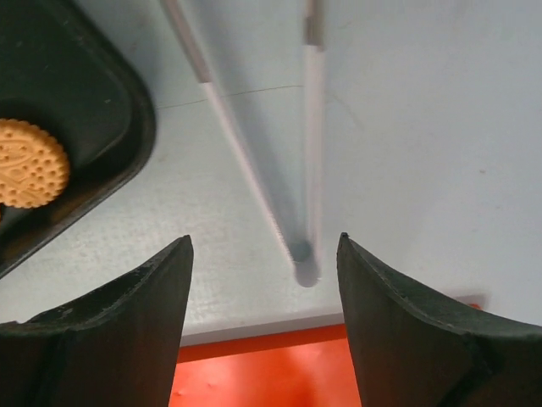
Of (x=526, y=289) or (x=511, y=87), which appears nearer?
(x=511, y=87)

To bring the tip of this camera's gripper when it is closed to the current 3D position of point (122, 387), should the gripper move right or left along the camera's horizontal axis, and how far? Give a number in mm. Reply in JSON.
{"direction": "left", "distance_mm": 29}

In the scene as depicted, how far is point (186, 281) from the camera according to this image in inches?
5.40

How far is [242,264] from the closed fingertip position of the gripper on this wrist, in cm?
10.5

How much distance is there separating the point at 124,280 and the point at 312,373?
0.250 m

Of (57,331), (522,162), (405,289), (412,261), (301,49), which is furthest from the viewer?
(412,261)

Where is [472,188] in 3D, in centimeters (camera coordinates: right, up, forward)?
(13.4, 1.0, 24.3)

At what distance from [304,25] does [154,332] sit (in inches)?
6.00

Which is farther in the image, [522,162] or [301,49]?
[522,162]

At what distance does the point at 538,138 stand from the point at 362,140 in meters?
0.116

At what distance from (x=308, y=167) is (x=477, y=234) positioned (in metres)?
0.144

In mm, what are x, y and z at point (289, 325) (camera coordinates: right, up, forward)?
(14, -97, 290)

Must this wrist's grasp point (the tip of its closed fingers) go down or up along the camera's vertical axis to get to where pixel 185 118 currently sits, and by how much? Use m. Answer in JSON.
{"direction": "up", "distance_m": 0.062}

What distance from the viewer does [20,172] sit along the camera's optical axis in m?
0.183

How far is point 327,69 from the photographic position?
18.9cm

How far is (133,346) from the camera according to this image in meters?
0.082

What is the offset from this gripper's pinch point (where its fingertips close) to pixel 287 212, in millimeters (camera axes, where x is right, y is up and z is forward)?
(13, 11, 83)

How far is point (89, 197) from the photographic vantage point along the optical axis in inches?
7.25

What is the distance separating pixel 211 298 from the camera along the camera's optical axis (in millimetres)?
263

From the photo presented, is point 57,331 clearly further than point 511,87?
No

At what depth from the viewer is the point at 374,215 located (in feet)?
0.801

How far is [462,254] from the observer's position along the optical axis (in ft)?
0.903

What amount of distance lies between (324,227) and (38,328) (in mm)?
198

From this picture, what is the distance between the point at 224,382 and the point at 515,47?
0.302 m

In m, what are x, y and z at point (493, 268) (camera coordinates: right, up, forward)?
(0.176, -0.051, 0.288)

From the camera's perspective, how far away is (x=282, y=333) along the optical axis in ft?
0.961

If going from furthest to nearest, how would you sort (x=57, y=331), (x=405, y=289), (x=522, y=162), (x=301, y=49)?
(x=522, y=162) → (x=301, y=49) → (x=405, y=289) → (x=57, y=331)
